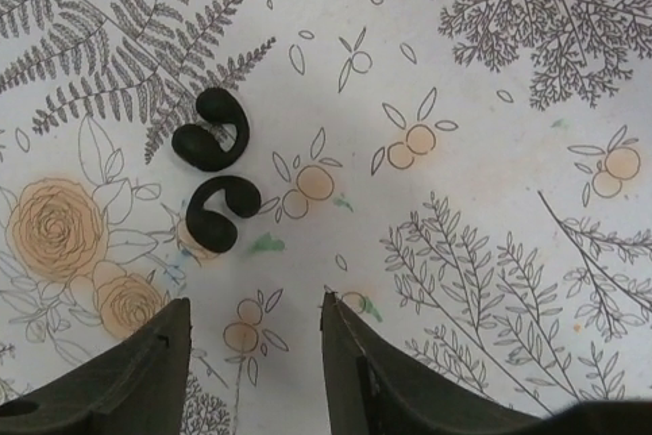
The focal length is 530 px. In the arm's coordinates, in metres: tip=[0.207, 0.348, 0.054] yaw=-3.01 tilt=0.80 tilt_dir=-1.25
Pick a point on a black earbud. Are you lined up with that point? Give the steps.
Black earbud: at (213, 231)
Where the gripper would land if lowered vertically: (278, 288)
Gap right in the picture ≈ -0.021 m
Gap up in the picture ≈ 0.020 m
Picture right, in the arm's axes = (cos(yaw), sin(yaw)) = (cos(-3.01), sin(-3.01)) = (-0.991, -0.131)
Picture up, in the arm's axes = (-sin(yaw), cos(yaw)) = (0.131, -0.991)
Move = gap right · picture right + gap up · picture up = -0.021 · (-0.991, -0.131) + 0.020 · (0.131, -0.991) = (0.023, -0.017) m
New position = tip + move = (0.207, 0.348) + (0.023, -0.017) = (0.230, 0.331) m
Length of the move = √(0.023² + (-0.017)²) = 0.029 m
Lined up (within 0.02 m)? 0.029 ≥ 0.02, so no
